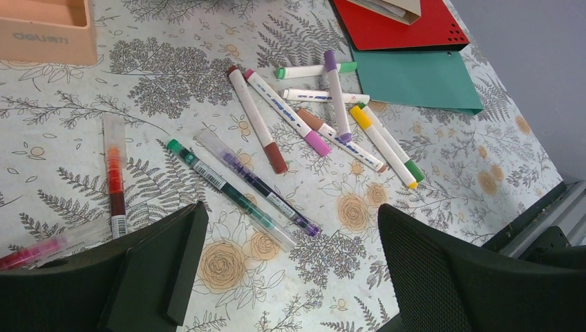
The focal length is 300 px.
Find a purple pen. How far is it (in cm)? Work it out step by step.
Location: (216, 146)
Opposite edges: (200, 132), (315, 235)
Apparent size = sqrt((315 - 200)^2 + (235 - 132)^2) = 154 px
Physical size ≈ 14.2 cm
Distance = focal length * physical size / apparent size = 300 * 14.2 / 154 = 27.7 cm
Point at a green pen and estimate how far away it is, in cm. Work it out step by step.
Location: (275, 231)
Opposite edges: (171, 140), (293, 247)
Apparent size = sqrt((293 - 171)^2 + (247 - 140)^2) = 162 px
Physical size ≈ 14.1 cm
Distance = focal length * physical size / apparent size = 300 * 14.1 / 162 = 26.1 cm
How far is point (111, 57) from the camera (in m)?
0.264
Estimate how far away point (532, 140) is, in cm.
55.7
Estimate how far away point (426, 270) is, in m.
0.092
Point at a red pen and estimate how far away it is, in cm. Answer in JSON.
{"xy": [115, 140], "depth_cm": 23.3}
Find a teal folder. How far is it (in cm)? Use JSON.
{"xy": [414, 79], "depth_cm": 44.6}
